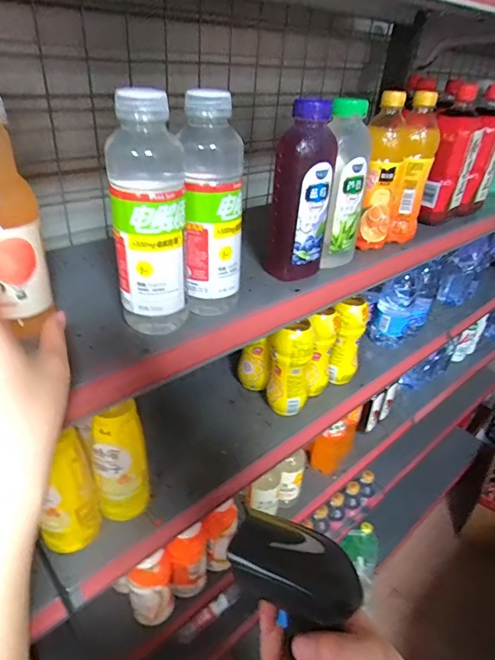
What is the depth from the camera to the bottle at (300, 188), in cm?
50.4
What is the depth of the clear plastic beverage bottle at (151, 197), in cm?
38.5
